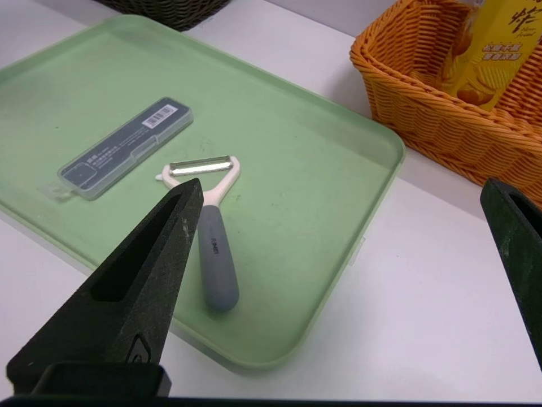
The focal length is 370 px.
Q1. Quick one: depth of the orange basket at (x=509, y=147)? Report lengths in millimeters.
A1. ~292 millimeters.

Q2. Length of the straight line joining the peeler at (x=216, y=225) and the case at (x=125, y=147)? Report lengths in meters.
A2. ~0.115 meters.

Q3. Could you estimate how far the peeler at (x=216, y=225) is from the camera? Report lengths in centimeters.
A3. ~27.3 centimeters.

